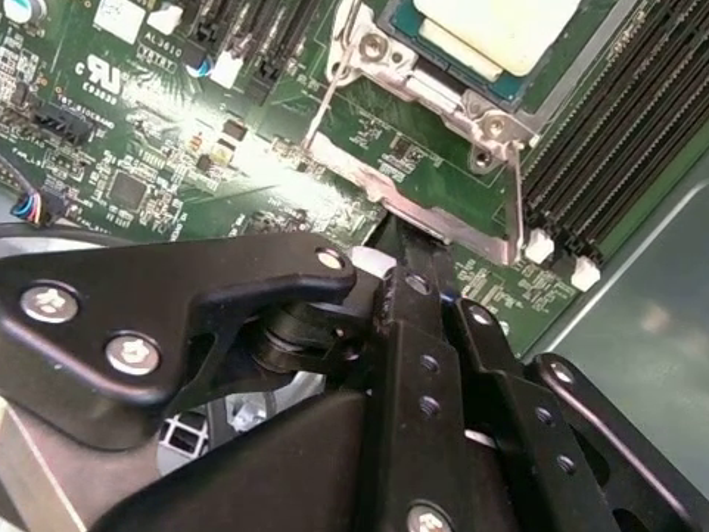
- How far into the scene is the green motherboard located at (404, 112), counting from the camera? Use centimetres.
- 19.5 centimeters.
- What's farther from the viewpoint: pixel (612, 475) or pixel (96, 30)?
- Pixel (96, 30).
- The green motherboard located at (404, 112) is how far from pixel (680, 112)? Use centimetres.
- 9.2 centimeters.
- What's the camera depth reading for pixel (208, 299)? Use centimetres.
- 9.0 centimeters.
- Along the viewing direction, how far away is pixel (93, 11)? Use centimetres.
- 18.4 centimeters.
